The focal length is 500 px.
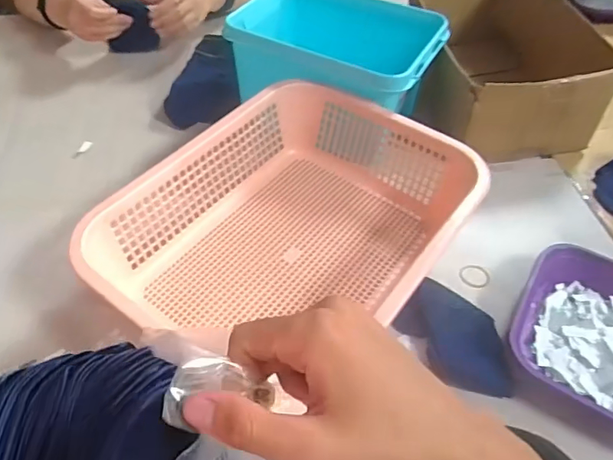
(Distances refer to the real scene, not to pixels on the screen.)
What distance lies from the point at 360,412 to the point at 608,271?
48.9 cm

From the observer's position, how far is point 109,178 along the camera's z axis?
2.258 feet

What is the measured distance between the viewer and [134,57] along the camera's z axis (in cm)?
94.7

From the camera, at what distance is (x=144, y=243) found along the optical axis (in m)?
0.563

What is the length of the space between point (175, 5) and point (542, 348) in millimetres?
745

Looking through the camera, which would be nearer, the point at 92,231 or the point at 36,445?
the point at 36,445

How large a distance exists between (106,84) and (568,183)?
770 mm

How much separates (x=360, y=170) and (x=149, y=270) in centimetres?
30.5

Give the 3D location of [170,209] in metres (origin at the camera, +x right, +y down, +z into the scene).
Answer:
(-0.157, -0.024, 0.576)

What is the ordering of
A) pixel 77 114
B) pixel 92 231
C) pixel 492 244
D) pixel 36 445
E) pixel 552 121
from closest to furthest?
pixel 36 445
pixel 92 231
pixel 492 244
pixel 552 121
pixel 77 114

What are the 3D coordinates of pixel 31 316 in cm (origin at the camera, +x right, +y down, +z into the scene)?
(-29.8, 9.3, 53.4)

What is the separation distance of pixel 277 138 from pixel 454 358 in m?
0.362

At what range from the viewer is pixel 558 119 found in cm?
68.5

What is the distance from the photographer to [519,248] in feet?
1.983

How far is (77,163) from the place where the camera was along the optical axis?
0.714 m

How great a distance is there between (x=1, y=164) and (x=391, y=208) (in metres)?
0.557

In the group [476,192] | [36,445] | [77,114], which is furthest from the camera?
[77,114]

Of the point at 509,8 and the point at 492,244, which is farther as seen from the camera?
the point at 509,8

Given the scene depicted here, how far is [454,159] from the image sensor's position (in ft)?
1.949

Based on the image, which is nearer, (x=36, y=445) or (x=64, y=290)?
(x=36, y=445)

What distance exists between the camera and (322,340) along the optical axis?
0.711ft

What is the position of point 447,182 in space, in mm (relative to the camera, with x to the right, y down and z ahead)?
(169, -57, 611)

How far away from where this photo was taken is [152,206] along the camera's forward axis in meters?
0.550
